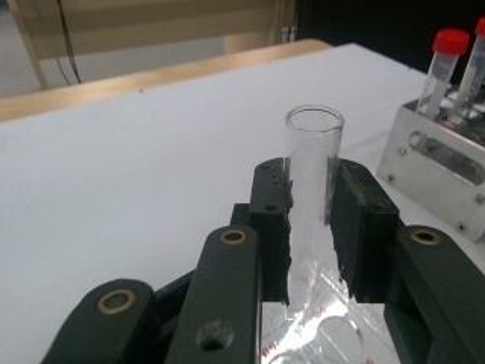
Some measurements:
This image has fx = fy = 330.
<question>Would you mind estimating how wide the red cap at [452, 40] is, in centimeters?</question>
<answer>2.1 cm</answer>
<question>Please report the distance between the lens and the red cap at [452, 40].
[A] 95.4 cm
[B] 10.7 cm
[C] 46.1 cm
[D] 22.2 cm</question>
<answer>D</answer>
